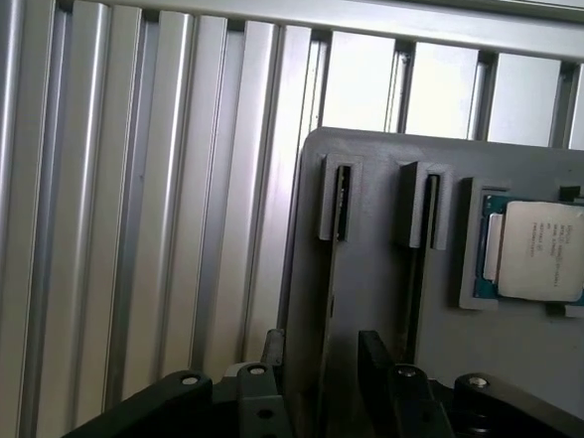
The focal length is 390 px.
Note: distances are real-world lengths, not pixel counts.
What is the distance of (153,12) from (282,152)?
3.52 inches

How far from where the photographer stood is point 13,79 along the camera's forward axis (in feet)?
0.600

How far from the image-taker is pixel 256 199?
18.6cm

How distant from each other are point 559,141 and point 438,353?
0.118 metres

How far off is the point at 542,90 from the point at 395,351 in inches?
5.56

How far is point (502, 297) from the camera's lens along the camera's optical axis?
0.179 metres

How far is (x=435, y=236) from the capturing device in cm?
15.7

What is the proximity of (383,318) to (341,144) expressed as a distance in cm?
8.2

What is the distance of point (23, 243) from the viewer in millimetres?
183

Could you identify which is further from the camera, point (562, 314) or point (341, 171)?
point (562, 314)

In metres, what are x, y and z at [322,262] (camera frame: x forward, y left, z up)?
(0.180, -0.014, -0.020)

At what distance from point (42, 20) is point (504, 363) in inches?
10.55

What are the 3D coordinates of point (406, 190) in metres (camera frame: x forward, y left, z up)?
(0.167, -0.049, 0.012)

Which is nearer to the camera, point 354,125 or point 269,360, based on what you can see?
point 269,360

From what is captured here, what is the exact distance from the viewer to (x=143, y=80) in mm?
186

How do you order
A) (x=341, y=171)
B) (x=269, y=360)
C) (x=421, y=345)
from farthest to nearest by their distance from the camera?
(x=421, y=345) > (x=341, y=171) > (x=269, y=360)

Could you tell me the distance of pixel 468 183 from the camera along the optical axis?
172 millimetres

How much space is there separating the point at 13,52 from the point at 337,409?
22.5 cm

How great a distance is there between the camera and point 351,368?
0.179 meters

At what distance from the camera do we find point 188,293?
0.185m

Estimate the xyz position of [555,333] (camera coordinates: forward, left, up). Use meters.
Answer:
(0.179, -0.123, -0.053)

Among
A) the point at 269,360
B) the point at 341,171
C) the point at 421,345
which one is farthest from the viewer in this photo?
the point at 421,345
